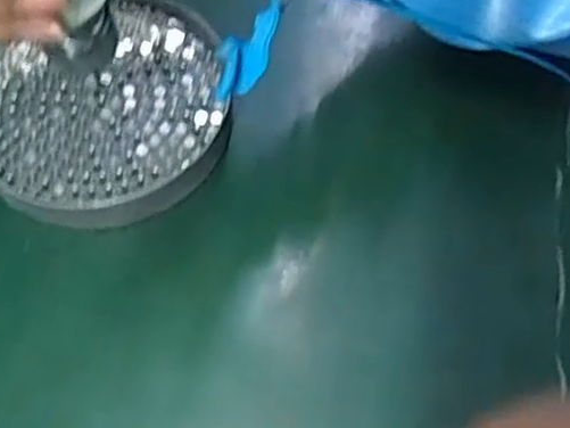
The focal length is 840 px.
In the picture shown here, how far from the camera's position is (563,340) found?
0.324 meters

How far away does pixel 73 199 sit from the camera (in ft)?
1.114

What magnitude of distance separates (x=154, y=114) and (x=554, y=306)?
7.12 inches

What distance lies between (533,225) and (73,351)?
21.0 centimetres

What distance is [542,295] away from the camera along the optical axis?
0.341 meters

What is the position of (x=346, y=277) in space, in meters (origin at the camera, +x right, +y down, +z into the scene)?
(0.027, 0.026, 0.375)

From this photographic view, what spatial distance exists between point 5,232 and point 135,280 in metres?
0.070

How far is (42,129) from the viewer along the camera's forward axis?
353mm

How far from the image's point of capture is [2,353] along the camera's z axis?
39.2 centimetres

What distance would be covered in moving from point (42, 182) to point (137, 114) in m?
0.049

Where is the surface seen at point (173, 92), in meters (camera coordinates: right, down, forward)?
(-0.049, -0.054, 0.362)

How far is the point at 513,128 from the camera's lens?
0.378 metres

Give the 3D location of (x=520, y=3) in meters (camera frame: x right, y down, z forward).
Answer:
(0.089, -0.079, 0.309)

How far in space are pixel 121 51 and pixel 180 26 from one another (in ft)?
0.096

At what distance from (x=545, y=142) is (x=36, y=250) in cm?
23.9

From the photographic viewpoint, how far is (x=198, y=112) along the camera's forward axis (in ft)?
1.170

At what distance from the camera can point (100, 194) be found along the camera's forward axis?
0.341 metres

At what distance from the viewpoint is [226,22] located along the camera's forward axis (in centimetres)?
36.6
